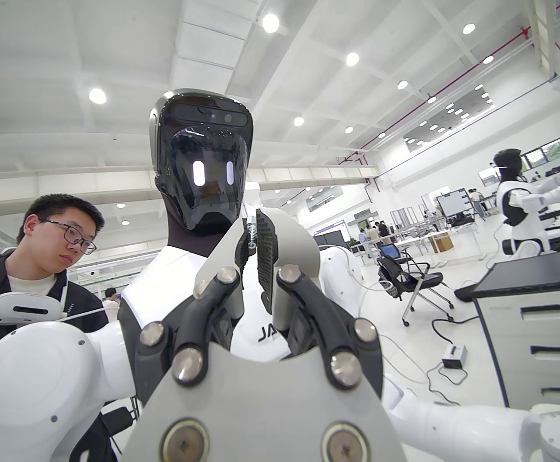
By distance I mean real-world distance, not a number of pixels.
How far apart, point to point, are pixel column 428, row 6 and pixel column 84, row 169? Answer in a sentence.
It's about 20.0 feet.
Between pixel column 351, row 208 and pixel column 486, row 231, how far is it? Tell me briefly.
approx 10.0 feet
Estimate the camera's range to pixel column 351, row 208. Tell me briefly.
Approximately 19.9 feet.
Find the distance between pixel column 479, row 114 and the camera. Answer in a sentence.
It's roughly 13.5 feet from the lens.
